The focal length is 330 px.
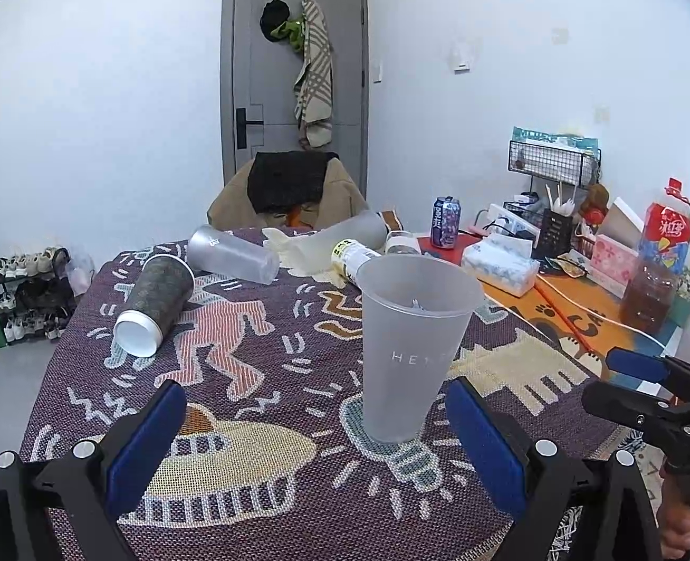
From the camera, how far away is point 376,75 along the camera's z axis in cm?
166.5

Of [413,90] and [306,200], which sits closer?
[306,200]

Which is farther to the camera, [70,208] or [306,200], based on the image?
[70,208]

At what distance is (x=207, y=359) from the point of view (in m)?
0.345

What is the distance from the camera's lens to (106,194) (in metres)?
1.404

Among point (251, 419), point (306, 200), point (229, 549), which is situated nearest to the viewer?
point (229, 549)

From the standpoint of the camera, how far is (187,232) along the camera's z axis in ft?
5.628

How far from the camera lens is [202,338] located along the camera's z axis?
15.07 inches

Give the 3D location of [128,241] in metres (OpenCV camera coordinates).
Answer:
(-1.242, -0.236, 1.571)

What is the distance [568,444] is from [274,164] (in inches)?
45.85

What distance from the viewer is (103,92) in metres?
1.155

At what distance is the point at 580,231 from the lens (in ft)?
2.278

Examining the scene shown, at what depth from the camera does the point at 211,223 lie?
3.739 feet

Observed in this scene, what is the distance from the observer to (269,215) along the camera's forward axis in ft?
3.794

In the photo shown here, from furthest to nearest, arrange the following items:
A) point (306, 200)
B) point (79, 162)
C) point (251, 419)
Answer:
point (79, 162)
point (306, 200)
point (251, 419)

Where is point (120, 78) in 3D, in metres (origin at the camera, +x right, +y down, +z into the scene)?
(-1.164, -1.110, 1.174)

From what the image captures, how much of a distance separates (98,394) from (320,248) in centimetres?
41.5

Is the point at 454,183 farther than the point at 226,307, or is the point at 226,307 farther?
the point at 454,183

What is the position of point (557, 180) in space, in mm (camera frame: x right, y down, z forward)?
(579, -269, 710)

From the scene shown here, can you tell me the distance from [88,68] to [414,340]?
79.84 inches

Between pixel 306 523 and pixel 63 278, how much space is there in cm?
192.3

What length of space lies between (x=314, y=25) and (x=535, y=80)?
1235mm

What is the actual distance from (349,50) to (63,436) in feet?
7.033
